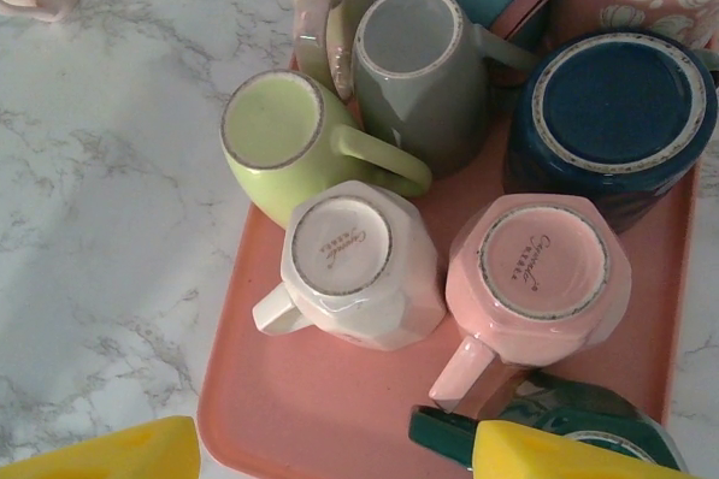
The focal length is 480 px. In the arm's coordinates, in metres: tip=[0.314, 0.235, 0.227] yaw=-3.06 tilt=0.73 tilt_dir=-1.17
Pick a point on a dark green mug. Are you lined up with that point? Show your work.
Dark green mug: pixel (575, 419)
Going straight down, the gripper lands at: (422, 408)
Offset right in the image ~ 0.061 m
Offset up in the image ~ 0.000 m
Image right, in the arm's axes = (cos(yaw), sin(yaw)) = (cos(-3.06), sin(-3.06)) = (-0.997, -0.082)
Image up, in the arm's axes = (-sin(yaw), cos(yaw)) = (0.082, -0.997)
Move = offset right * image right + offset up * image up = 0.061 * (-0.997, -0.082) + 0.000 * (0.082, -0.997) = (-0.061, -0.005) m
Goal = tip + move = (0.314, 0.235) + (-0.061, -0.005) = (0.253, 0.230) m
Distance to move = sqrt((-0.061)**2 + (-0.005)**2) = 0.061 m
Lined up (within 0.02 m)? 0.061 >= 0.02, so no
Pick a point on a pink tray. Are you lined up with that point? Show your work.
Pink tray: pixel (310, 412)
Going straight down, the gripper lands at: (422, 408)
Offset right in the image ~ -0.078 m
Offset up in the image ~ -0.006 m
Image right, in the arm's axes = (cos(yaw), sin(yaw)) = (cos(-3.06), sin(-3.06)) = (-0.997, -0.082)
Image up, in the arm's axes = (-sin(yaw), cos(yaw)) = (0.082, -0.997)
Move = offset right * image right + offset up * image up = -0.078 * (-0.997, -0.082) + (-0.006) * (0.082, -0.997) = (0.077, 0.012) m
Goal = tip + move = (0.314, 0.235) + (0.077, 0.012) = (0.391, 0.247) m
Distance to move = sqrt(0.077**2 + 0.012**2) = 0.078 m
Lined up (within 0.02 m)? 0.078 >= 0.02, so no
